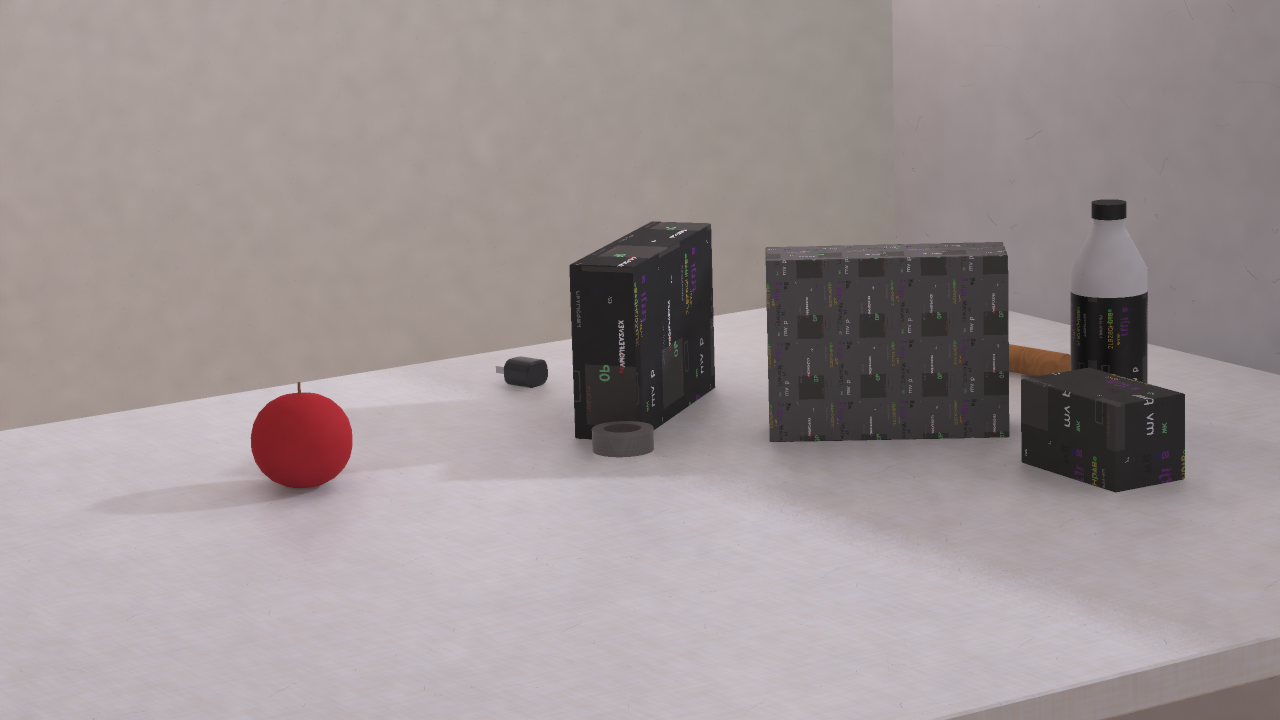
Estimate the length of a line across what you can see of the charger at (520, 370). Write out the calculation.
True size: about 4.8 cm
Edge pixels: (496, 367), (547, 375)
Size in pixels = sqrt((547 - 496)^2 + (375 - 367)^2) = 52 px
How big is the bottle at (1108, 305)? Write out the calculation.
True size: about 14.8 cm
Edge pixels: (1108, 199), (1108, 372)
Size in pixels = 372 - 199 = 173 px
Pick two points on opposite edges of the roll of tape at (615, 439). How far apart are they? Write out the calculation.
True size: about 5.2 cm
Edge pixels: (592, 439), (653, 439)
Size in pixels = 653 - 592 = 61 px
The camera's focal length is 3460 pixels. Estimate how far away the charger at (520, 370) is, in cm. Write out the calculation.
Distance from the camera = focal length * true size / size in pixels = 3460 * 4.8 / 52 = 319.4 cm
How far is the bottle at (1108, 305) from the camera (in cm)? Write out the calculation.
Distance from the camera = focal length * true size / size in pixels = 3460 * 14.8 / 173 = 296.0 cm
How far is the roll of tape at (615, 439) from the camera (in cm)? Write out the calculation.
Distance from the camera = focal length * true size / size in pixels = 3460 * 5.2 / 61 = 295.0 cm
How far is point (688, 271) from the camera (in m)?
3.077
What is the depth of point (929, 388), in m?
2.939
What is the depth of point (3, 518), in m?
2.779
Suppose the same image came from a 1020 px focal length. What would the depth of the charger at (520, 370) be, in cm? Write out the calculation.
Distance from the camera = focal length * true size / size in pixels = 1020 * 4.8 / 52 = 94.2 cm
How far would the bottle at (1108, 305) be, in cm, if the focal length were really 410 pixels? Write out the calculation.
Distance from the camera = focal length * true size / size in pixels = 410 * 14.8 / 173 = 35.1 cm
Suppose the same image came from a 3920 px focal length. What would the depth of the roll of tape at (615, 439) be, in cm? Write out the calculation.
Distance from the camera = focal length * true size / size in pixels = 3920 * 5.2 / 61 = 334.2 cm
